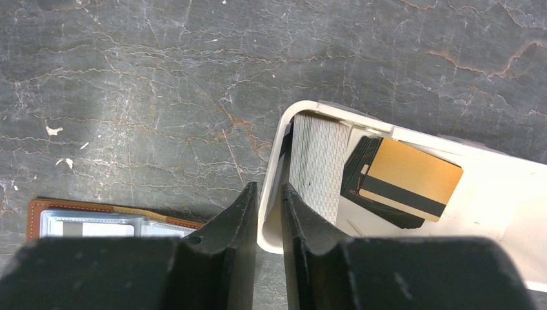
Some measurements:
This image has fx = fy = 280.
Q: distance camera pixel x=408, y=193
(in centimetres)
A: 24.2 centimetres.
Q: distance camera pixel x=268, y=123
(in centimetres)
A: 22.3 centimetres.
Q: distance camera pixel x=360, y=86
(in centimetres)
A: 22.8 centimetres.
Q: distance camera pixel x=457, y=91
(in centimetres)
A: 24.3 centimetres.
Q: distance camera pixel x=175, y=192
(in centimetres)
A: 22.3 centimetres.
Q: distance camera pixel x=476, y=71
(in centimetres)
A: 24.2 centimetres.
